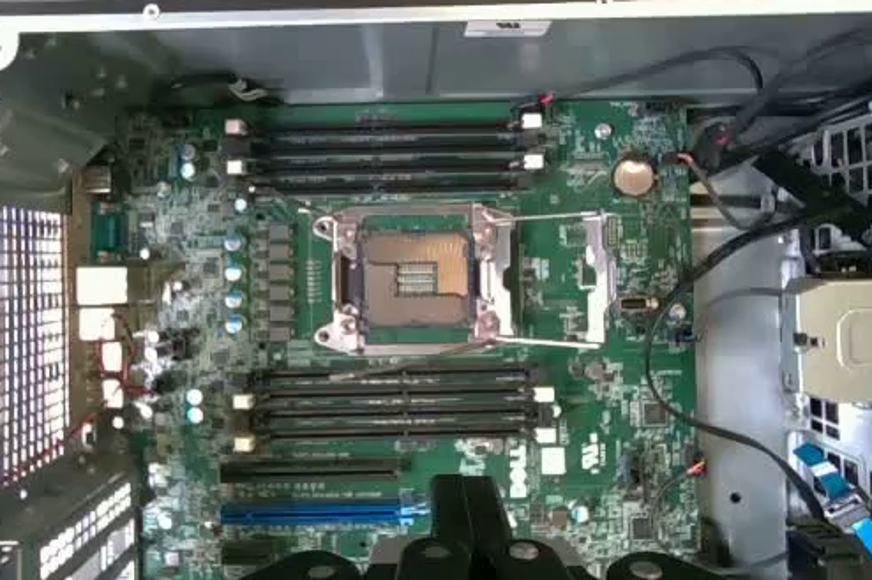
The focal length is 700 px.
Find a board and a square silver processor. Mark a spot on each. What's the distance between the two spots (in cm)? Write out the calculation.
Board: pixel (581, 489), depth ≈ 35.4 cm
Square silver processor: pixel (420, 281), depth ≈ 35.7 cm
Offset across the image ≈ 13.4 cm
Depth offset = 35.7 - 35.4 = 0.3 cm
Straight-line distance = √(offset across the image² + depth offset²) = √(13.4² + 0.3²) = 13.4 cm
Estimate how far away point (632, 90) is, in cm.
33.9
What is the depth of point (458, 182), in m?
0.360
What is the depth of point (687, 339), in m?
0.343
